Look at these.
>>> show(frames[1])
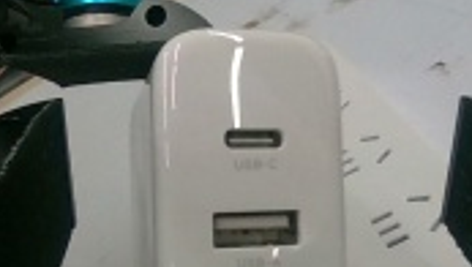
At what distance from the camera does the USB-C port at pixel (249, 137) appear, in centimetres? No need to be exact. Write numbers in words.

eight centimetres

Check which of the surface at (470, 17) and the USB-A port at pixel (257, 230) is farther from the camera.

the surface at (470, 17)

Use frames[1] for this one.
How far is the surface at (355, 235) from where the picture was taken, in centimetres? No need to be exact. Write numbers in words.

twenty-one centimetres

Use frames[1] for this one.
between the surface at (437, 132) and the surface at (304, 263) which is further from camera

the surface at (437, 132)

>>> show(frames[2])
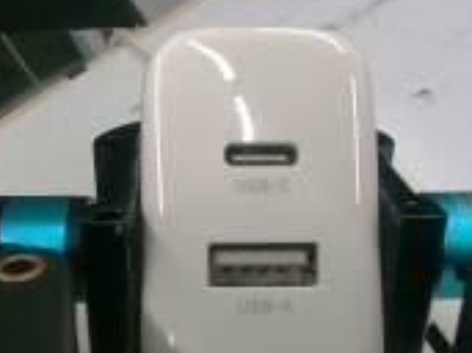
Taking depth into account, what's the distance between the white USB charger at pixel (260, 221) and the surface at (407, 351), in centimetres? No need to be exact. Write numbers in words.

three centimetres

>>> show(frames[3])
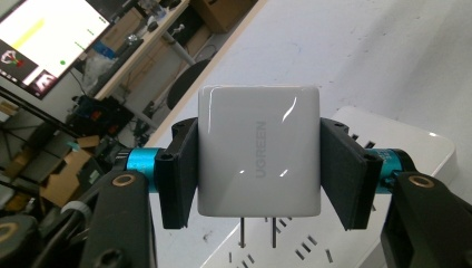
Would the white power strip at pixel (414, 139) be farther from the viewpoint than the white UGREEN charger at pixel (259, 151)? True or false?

true

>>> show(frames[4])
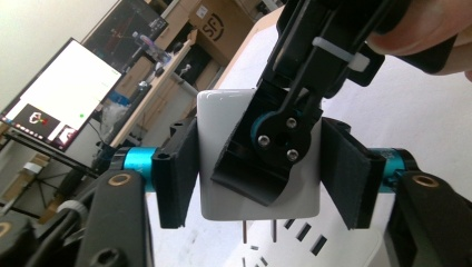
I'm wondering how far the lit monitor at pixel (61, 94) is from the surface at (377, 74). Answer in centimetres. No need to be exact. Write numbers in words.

one hundred sixty-nine centimetres

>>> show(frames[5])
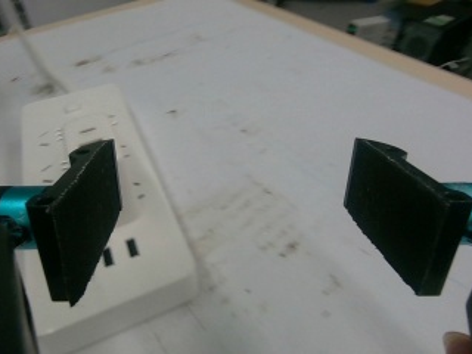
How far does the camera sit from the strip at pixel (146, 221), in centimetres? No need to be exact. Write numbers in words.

nineteen centimetres

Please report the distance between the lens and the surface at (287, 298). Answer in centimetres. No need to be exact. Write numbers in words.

nineteen centimetres

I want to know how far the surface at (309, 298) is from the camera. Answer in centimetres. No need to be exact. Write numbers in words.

nineteen centimetres

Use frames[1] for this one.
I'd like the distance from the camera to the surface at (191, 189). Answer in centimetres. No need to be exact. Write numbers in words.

eight centimetres

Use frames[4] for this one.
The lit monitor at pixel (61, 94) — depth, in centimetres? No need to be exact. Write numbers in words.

one hundred forty-three centimetres

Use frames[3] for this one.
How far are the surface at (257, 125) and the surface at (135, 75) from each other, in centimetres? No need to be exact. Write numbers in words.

two hundred thirty-three centimetres

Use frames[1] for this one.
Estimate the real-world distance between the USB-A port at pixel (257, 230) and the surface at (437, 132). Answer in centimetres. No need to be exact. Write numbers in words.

twenty-two centimetres

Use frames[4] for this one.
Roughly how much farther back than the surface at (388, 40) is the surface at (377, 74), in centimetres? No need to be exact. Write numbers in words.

sixteen centimetres

